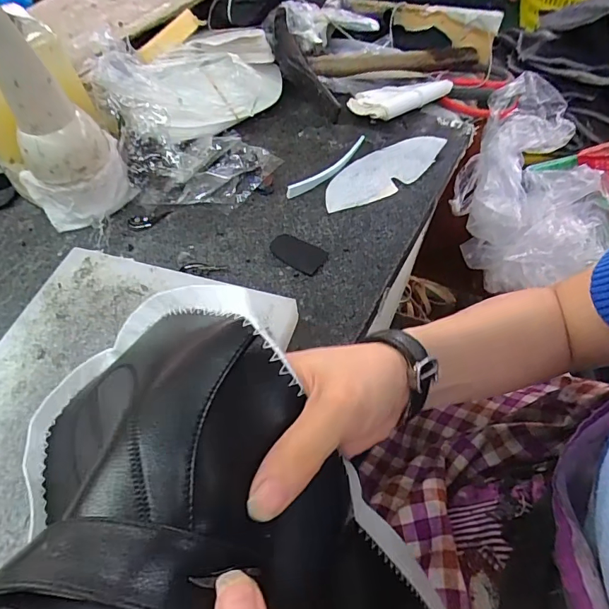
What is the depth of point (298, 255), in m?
0.381
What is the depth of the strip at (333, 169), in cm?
43.1
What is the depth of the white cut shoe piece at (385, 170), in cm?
42.6
